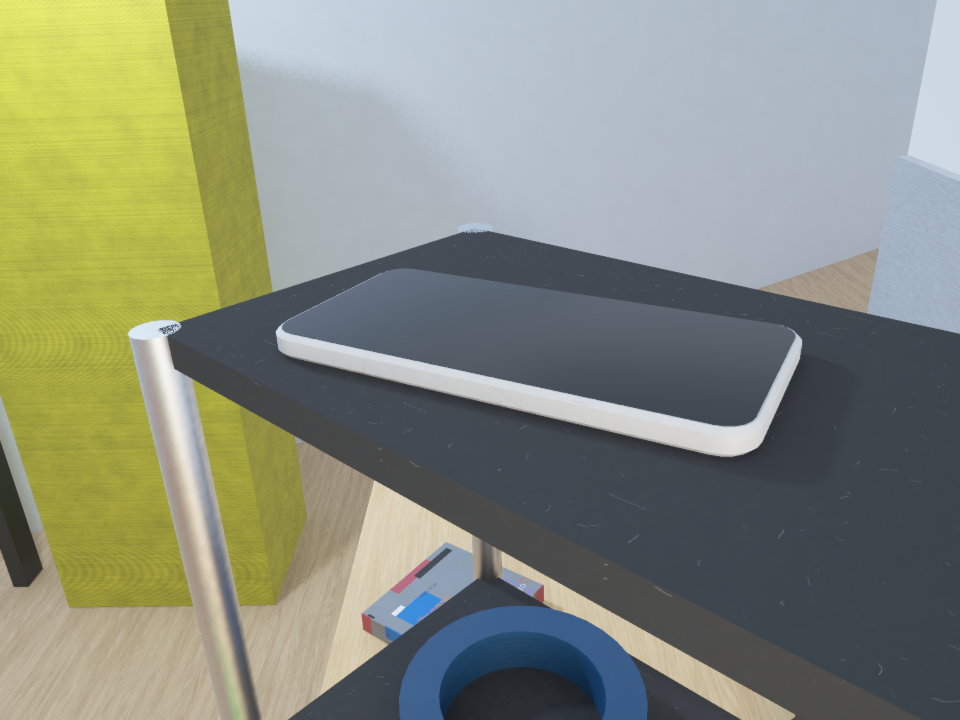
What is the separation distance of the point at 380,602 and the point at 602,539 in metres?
0.623

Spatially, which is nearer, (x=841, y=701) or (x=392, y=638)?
(x=841, y=701)

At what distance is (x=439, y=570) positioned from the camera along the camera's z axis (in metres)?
0.783

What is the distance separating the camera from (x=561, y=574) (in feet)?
0.553

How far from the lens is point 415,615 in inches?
28.61

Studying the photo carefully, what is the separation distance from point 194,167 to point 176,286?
0.889 ft

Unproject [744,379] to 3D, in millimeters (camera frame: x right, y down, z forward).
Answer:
(70, 5, 209)

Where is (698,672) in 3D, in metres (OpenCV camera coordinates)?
(0.189, 0.270, 0.682)

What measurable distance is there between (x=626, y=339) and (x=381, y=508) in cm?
72.2

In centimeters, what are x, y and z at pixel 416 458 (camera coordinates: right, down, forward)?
(-1.6, 2.4, 19.4)

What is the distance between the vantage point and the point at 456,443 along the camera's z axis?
0.200 meters

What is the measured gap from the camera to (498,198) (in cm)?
303.0

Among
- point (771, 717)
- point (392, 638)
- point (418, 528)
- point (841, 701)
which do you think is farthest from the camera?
point (418, 528)

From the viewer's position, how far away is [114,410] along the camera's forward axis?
6.126ft

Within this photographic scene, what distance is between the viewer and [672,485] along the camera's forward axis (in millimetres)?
180

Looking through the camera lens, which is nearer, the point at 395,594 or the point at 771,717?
the point at 771,717

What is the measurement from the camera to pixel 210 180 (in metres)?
1.706

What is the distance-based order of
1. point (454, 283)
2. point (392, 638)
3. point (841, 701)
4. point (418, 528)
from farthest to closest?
point (418, 528)
point (392, 638)
point (454, 283)
point (841, 701)

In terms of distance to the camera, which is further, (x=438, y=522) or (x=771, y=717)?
(x=438, y=522)

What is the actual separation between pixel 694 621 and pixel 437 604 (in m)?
0.624

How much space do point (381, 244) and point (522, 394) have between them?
2654mm

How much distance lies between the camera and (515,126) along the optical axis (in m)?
2.965

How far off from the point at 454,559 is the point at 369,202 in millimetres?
2097
